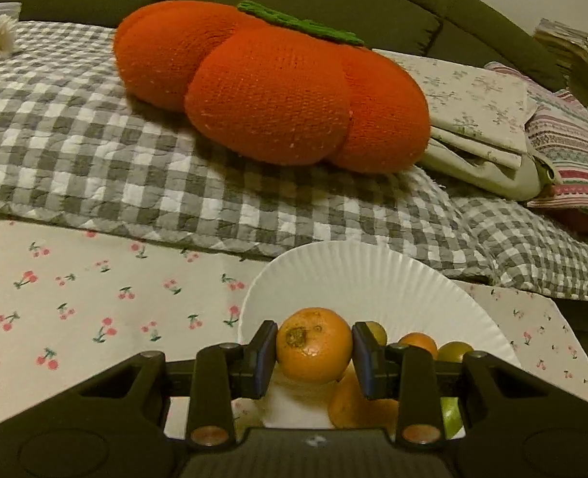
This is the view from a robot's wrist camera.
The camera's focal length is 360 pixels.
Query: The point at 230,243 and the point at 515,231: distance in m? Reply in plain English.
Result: The point at 230,243 and the point at 515,231 sit about 0.391 meters from each other.
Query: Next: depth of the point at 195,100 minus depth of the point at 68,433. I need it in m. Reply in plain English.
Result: The distance from the camera to the point at 195,100 exceeds that to the point at 68,433 by 0.191 meters.
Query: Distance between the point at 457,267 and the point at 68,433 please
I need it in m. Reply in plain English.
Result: The segment joining the point at 457,267 and the point at 68,433 has a length of 0.352 meters.
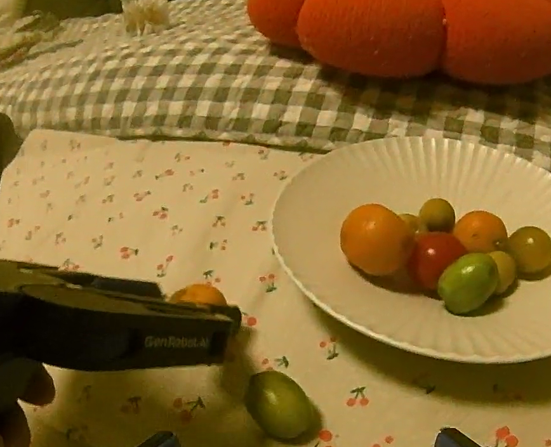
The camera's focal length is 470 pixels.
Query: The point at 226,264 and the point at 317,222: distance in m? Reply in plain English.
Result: The point at 226,264 and the point at 317,222 sit about 0.066 meters from each other.
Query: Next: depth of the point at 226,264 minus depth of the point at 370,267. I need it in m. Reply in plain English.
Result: The distance from the camera to the point at 226,264 exceeds that to the point at 370,267 by 0.060 meters.
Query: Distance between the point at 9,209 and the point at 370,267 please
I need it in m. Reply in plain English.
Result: The segment joining the point at 9,209 and the point at 370,267 has a length of 0.362 meters.
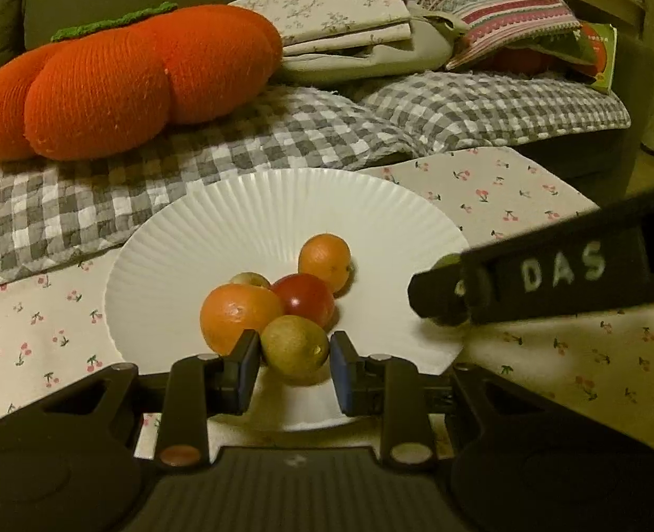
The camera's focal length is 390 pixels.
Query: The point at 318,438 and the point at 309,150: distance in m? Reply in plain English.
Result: The point at 318,438 and the point at 309,150 sit about 0.253 meters from each other.
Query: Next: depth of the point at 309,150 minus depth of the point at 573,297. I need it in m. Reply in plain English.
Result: The distance from the camera to the point at 309,150 exceeds that to the point at 573,297 by 0.261 meters.
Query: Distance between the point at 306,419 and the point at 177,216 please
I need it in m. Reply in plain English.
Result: The segment joining the point at 306,419 and the point at 177,216 has a length of 0.178 meters.
